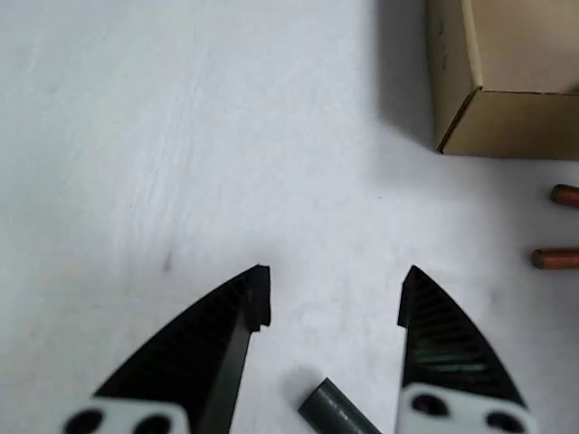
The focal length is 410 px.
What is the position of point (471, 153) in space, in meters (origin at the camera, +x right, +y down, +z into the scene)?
(0.095, -0.033, 0.213)

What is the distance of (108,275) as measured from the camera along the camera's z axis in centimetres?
19.6

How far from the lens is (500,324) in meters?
0.18

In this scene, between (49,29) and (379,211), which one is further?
(49,29)

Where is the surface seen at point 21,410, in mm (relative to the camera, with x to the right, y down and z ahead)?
(-114, 82, 173)

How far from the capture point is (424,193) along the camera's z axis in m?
0.21

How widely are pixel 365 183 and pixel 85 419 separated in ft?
0.55

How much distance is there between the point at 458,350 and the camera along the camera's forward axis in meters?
0.09

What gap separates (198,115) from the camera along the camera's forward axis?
23.2 cm

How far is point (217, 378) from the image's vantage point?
3.38 inches

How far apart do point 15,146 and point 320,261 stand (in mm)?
180

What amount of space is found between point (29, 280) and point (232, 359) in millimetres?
147

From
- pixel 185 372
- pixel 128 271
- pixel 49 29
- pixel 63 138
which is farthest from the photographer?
pixel 49 29

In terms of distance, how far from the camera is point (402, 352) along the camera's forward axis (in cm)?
17.8

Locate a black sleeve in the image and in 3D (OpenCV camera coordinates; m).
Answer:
[333,410], at (0.017, 0.074, 0.157)

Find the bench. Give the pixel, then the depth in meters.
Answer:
(181,136), 0.226 meters

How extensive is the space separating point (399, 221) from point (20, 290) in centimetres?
18.5

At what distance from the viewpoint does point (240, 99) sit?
0.23 m

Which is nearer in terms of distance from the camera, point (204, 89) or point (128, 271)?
point (128, 271)
